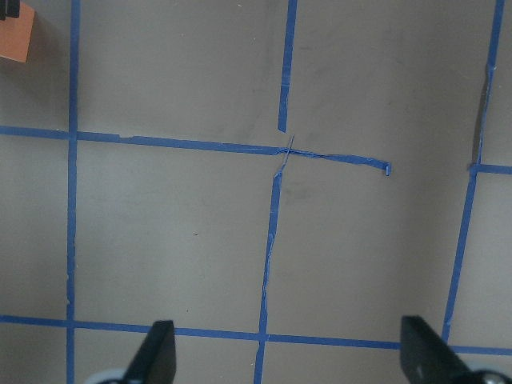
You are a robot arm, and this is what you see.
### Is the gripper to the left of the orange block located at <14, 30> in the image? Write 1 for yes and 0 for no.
0

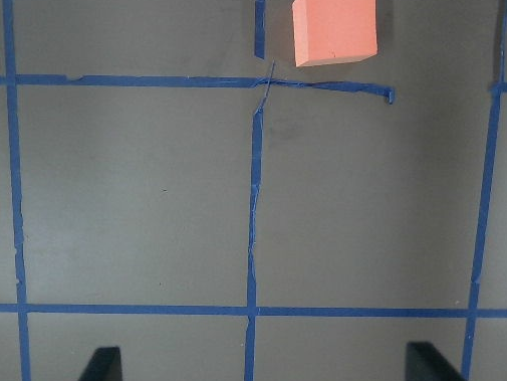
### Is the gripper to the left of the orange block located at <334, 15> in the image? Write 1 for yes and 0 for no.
1

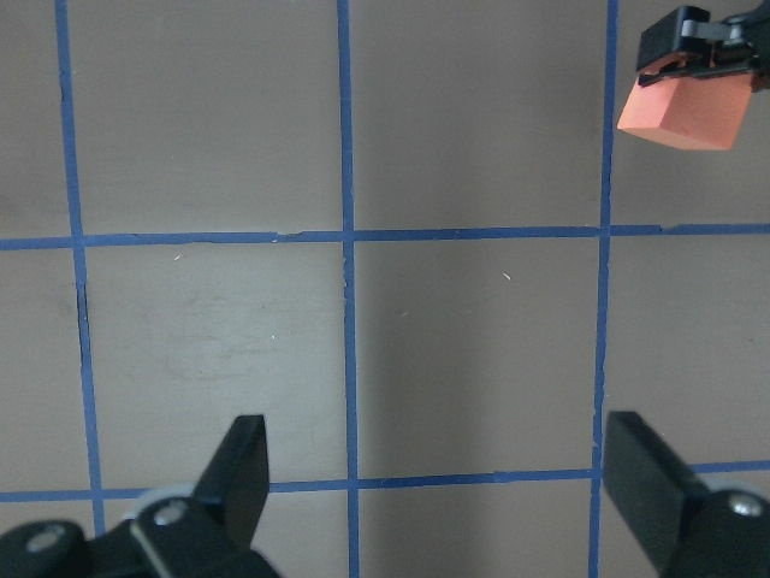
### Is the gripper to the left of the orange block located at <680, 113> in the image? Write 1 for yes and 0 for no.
1

